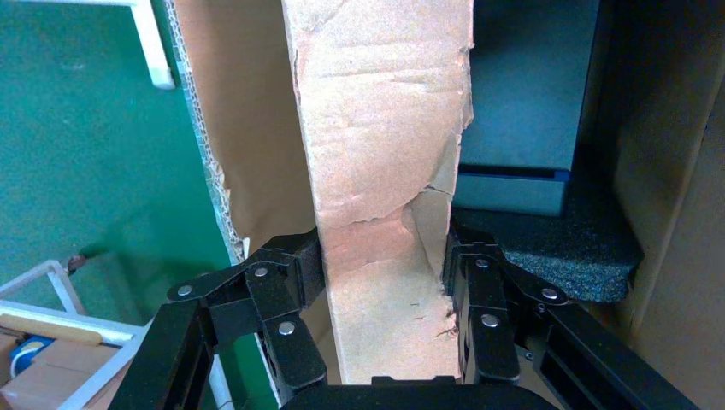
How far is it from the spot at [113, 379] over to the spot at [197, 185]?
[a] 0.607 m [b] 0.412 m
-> b
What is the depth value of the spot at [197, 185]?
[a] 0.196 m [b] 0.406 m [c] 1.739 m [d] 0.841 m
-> d
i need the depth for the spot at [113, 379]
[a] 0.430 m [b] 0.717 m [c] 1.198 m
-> b
